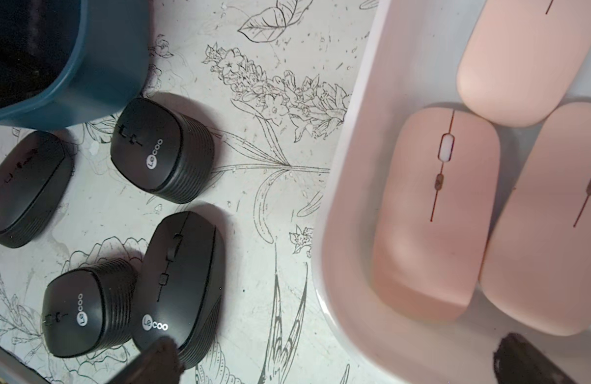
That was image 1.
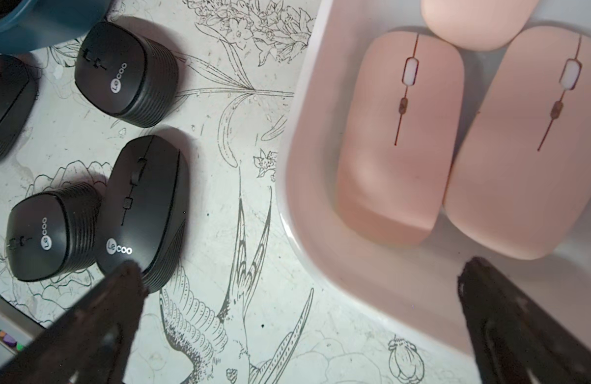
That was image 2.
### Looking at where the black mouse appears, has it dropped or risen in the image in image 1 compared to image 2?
dropped

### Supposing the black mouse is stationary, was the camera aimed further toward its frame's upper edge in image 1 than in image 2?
yes

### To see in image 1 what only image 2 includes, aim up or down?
down

